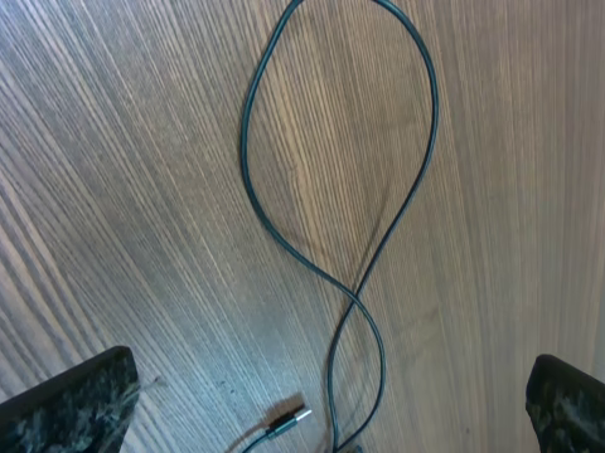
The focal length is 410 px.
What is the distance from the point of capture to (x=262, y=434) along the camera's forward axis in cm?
28.9

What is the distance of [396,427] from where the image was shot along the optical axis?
0.364 meters

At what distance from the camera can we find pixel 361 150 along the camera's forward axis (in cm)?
25.9

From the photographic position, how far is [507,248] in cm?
36.8

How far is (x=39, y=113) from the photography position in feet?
0.585

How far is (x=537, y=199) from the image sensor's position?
0.369 metres

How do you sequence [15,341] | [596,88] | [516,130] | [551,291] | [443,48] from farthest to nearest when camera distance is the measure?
1. [551,291]
2. [596,88]
3. [516,130]
4. [443,48]
5. [15,341]

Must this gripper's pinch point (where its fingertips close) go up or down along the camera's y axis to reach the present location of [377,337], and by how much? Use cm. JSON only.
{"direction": "down", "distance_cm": 5.3}

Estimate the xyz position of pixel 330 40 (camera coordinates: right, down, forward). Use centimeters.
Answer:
(1.6, -10.4, 22.8)

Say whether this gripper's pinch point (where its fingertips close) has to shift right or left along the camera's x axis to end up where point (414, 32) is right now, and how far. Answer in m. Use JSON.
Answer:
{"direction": "right", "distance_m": 0.063}

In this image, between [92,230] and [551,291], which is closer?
[92,230]

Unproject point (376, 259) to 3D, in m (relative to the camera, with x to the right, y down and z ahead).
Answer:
(0.054, 0.024, 0.292)

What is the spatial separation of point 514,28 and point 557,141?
12.5 centimetres

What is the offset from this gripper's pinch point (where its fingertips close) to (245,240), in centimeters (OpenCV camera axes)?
(-4.0, -2.6, 14.5)

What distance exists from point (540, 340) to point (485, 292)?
0.494 feet

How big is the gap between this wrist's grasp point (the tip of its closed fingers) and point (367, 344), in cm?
23.0

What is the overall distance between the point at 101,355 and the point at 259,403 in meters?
0.213

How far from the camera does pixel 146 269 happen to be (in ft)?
0.716

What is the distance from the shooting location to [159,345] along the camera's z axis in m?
0.233

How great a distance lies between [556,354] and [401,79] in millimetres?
431

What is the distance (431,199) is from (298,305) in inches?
5.00

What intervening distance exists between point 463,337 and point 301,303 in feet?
0.629

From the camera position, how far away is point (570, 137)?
0.367 metres

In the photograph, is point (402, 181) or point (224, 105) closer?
point (224, 105)

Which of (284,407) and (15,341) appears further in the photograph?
(284,407)

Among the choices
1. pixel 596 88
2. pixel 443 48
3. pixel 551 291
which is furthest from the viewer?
pixel 551 291

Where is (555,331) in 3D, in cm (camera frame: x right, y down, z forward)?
(30.6, 12.8, 46.7)
